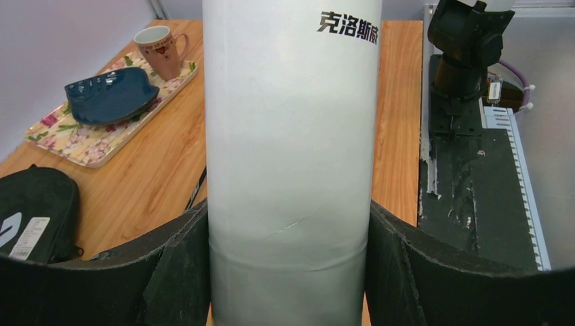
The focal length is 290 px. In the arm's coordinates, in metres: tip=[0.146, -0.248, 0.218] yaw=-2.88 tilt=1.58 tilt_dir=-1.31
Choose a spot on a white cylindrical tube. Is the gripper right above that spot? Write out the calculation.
White cylindrical tube: pixel (292, 136)
Spot straight below the gripper: (290, 200)
Error right in the image ≈ 0.012 m
Error up in the image ≈ -0.022 m, after correcting for the viewing angle (in raw pixels, the point is above the landing spot)
Image right, in the arm's axes = (cos(yaw), sin(yaw)) = (cos(-2.88), sin(-2.88)) = (-0.966, -0.259)
Image up, in the arm's axes = (-sin(yaw), cos(yaw)) = (0.259, -0.966)
Move = error right · image right + error up · image up = 0.012 · (-0.966, -0.259) + (-0.022) · (0.259, -0.966) = (-0.017, 0.018) m
Goal = tip + move = (0.146, -0.248) + (-0.017, 0.018) = (0.129, -0.230) m
Distance to move = √((-0.017)² + 0.018²) = 0.025 m
Lined up (within 0.02 m)? 0.025 ≥ 0.02, so no
